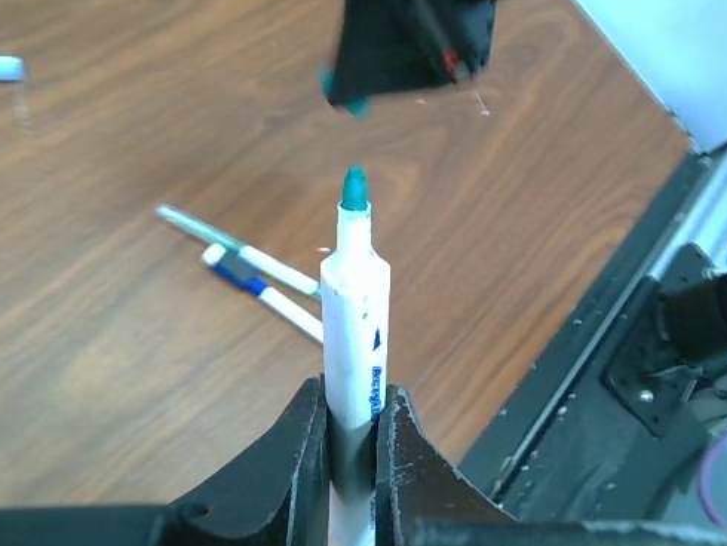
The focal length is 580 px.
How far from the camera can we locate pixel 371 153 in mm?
427

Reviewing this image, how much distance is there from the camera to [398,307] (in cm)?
39.0

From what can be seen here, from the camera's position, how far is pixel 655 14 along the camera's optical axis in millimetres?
622

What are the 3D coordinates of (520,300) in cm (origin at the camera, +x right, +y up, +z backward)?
(12.0, -2.1, -43.6)

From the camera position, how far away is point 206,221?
0.36 m

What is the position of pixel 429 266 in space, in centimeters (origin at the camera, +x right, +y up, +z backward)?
(4.7, 0.5, -41.3)

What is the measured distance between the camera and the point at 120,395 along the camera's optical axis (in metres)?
0.30

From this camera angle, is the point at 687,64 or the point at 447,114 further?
the point at 687,64

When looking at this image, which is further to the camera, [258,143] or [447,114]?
[447,114]

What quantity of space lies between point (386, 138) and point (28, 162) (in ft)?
0.77

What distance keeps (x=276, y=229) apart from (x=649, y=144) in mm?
417

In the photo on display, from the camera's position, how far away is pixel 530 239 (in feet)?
1.52

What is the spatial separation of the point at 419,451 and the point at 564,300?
389 mm

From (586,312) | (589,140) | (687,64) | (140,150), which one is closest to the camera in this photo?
(140,150)

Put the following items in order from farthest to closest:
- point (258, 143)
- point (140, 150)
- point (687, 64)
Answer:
point (687, 64), point (258, 143), point (140, 150)

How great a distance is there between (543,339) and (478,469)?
0.387 ft

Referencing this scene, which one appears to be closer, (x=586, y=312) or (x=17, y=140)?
(x=17, y=140)

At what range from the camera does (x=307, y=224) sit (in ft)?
1.26

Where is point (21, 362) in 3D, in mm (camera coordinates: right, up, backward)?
(-169, -45, -290)

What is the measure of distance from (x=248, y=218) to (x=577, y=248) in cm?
27.8

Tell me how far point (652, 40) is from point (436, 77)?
48.4 centimetres

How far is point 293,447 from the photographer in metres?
0.10

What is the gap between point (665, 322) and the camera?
467 mm
